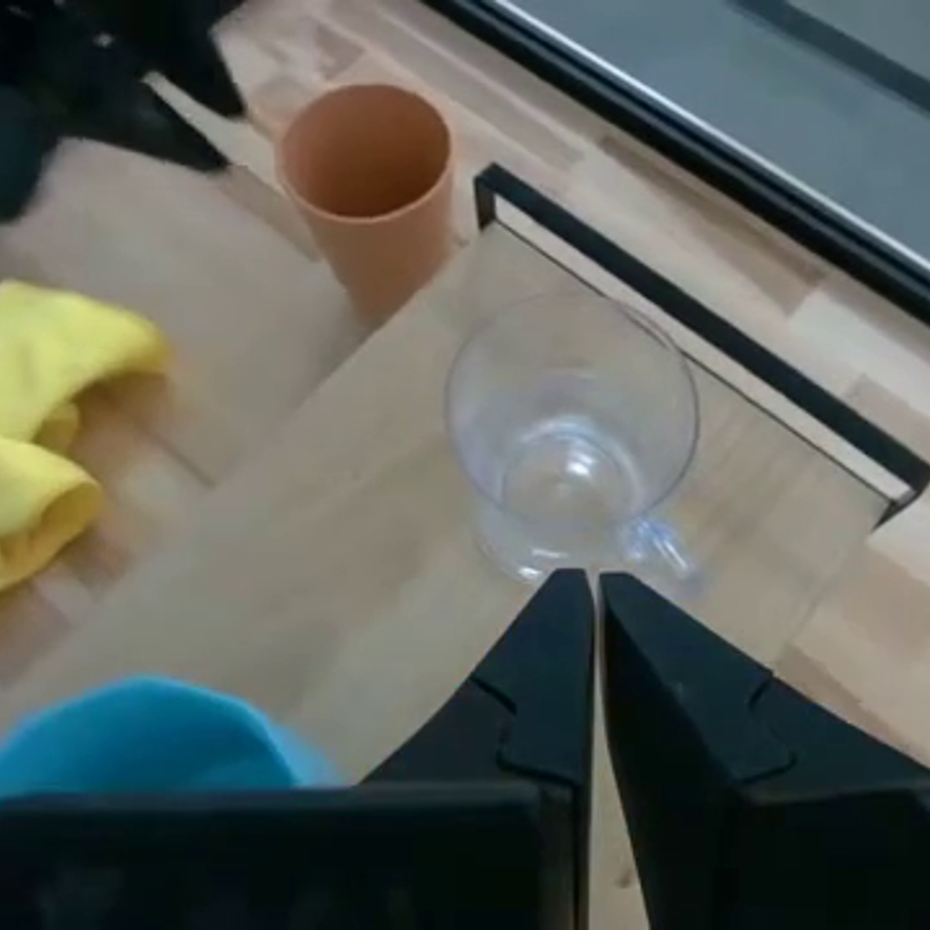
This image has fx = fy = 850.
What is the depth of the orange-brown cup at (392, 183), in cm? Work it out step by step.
Actual span ≈ 8.4 cm
Edge pixels: (310, 233), (450, 149)
Span in pixels = √((450 − 310)² + (233 − 149)²) = 163 px
Depth = focal length × actual span / span in pixels = 850 × 8.4 / 163 = 43.8 cm
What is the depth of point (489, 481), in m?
0.317
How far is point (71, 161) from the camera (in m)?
0.557
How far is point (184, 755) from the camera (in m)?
0.241
